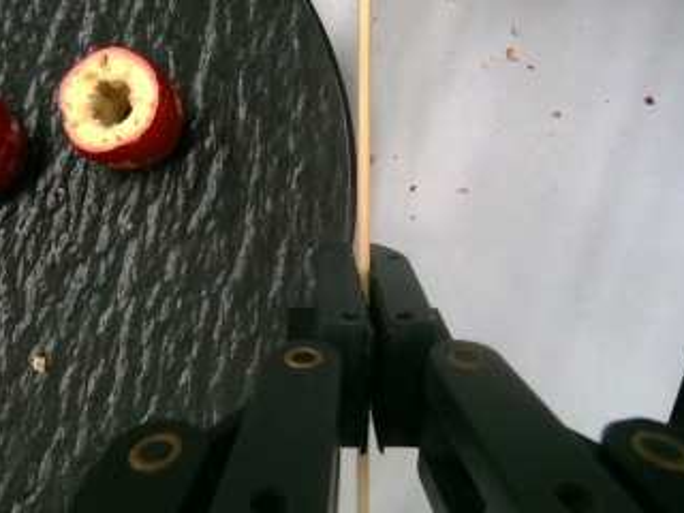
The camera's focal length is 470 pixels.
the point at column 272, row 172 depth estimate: 12.1 centimeters
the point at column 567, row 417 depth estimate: 13.6 centimeters
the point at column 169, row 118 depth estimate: 11.2 centimeters
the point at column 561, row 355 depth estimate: 13.8 centimeters
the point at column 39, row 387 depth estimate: 11.6 centimeters
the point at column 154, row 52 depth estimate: 12.6 centimeters
